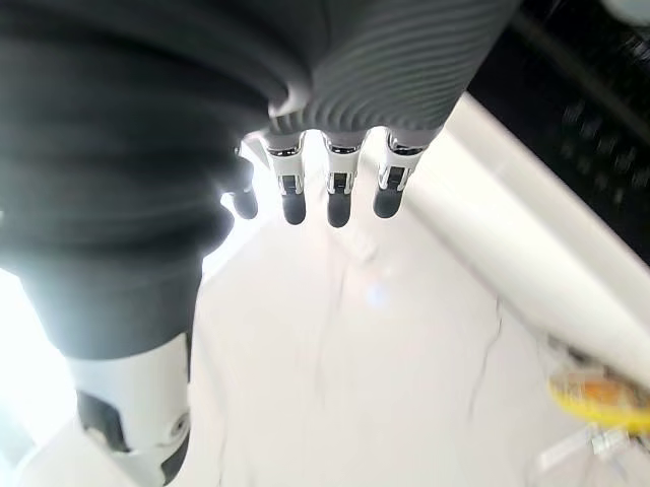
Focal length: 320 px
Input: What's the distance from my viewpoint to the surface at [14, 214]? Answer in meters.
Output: ~0.046 meters
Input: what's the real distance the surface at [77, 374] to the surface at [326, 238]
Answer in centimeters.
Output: ~82.7 centimeters
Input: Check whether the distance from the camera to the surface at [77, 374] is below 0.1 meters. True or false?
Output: true
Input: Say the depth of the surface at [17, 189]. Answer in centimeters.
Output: ~4.4 centimeters
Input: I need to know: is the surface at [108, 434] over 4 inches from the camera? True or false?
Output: false
